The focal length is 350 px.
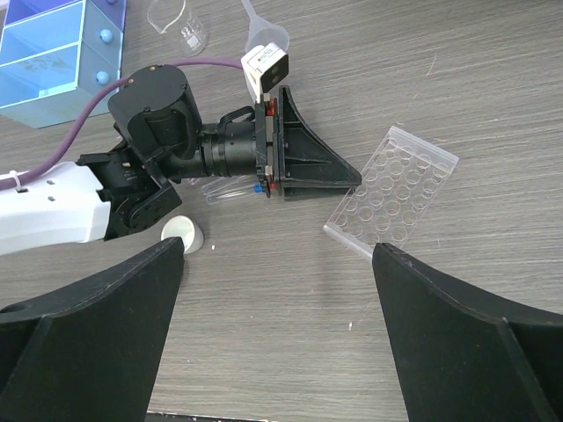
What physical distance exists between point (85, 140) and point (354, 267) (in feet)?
1.472

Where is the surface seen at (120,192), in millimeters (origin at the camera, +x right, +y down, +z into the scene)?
(-144, -17, 306)

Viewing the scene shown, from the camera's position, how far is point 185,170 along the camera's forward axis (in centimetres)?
34.2

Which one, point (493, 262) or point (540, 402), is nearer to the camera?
point (540, 402)

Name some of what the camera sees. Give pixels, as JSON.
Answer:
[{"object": "clear plastic tube rack", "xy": [393, 193]}]

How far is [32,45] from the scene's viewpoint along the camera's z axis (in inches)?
22.04

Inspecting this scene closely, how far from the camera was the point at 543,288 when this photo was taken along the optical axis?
319mm

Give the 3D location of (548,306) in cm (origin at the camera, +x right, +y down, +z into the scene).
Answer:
(24.6, 8.9, 31.5)

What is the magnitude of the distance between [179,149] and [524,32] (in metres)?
0.396

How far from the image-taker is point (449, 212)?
359mm

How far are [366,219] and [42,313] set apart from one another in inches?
13.35

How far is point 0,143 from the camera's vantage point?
58.4 cm

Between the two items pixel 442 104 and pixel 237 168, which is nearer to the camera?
pixel 237 168

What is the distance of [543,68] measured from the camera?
0.366 m

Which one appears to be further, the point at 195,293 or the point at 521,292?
the point at 195,293

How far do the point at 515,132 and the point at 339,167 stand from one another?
194 millimetres

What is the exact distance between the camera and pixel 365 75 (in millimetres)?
423

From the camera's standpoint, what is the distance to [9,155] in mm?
571
